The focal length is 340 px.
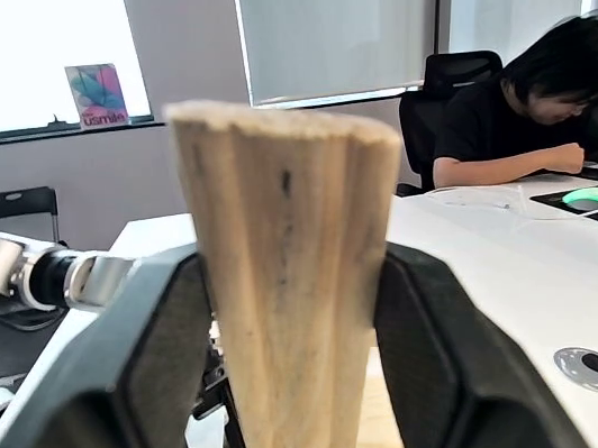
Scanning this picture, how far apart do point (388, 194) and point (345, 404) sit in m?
0.06

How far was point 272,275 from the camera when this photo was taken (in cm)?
7.7

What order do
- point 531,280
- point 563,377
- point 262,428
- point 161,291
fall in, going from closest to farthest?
point 161,291 < point 262,428 < point 563,377 < point 531,280

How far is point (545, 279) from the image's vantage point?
49.6cm

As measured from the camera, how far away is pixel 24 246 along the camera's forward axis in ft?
1.04

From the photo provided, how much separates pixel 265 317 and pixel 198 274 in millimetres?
19

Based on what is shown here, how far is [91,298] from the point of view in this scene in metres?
0.30

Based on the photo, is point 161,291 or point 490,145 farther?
point 490,145

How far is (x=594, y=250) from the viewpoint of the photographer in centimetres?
56.3

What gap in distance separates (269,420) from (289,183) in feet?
0.23

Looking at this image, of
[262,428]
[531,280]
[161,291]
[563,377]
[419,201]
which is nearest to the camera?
[161,291]

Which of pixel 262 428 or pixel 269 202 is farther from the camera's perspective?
pixel 262 428

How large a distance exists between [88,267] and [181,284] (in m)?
0.30

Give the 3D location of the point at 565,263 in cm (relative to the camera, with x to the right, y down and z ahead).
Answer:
(40.2, 6.0, 53.4)

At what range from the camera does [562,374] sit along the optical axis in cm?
33.0

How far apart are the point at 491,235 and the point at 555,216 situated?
0.17m

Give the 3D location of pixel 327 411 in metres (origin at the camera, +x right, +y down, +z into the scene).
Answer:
(0.008, 0.054, 0.097)

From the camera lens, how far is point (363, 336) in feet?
0.29

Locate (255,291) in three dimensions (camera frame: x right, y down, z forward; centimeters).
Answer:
(-1.0, 1.6, 7.8)

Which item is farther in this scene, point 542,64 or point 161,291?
point 542,64

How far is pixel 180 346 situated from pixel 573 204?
2.965 feet

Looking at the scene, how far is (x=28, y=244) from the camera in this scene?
32.2 cm

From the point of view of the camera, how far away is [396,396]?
7.1 cm
